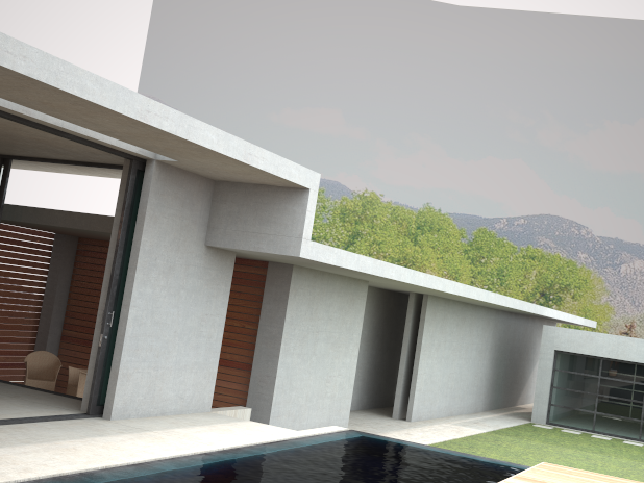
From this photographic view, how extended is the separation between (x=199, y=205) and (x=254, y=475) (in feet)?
14.6

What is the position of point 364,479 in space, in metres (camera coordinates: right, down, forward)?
(0.46, 2.56, 9.97)

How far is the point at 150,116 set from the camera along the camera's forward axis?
9.05 meters

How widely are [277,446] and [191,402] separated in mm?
2098

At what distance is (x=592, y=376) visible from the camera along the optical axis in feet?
84.3

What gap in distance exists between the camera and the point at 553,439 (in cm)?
2238

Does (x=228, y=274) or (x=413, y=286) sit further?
(x=413, y=286)

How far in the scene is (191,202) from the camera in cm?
1247

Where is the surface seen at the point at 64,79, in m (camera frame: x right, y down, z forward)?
(-2.21, -1.39, 7.93)

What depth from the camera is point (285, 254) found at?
12325 mm

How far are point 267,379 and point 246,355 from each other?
0.72 m

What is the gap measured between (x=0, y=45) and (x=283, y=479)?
494 centimetres

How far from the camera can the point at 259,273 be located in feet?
52.1

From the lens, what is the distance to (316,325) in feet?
53.7

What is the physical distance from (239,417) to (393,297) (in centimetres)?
1002

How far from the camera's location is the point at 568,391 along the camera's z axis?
85.1 ft

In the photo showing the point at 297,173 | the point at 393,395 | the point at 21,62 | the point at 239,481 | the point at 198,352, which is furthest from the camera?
the point at 393,395

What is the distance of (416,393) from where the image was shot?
2158 centimetres

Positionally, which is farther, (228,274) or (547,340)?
(547,340)

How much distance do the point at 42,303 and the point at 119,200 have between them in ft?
21.9

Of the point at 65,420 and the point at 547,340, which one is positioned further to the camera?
the point at 547,340

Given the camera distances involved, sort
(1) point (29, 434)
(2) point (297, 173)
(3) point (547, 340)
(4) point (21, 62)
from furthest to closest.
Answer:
(3) point (547, 340) > (2) point (297, 173) > (1) point (29, 434) > (4) point (21, 62)

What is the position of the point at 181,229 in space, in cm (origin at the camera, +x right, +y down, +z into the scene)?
(-186, -16, 1235)
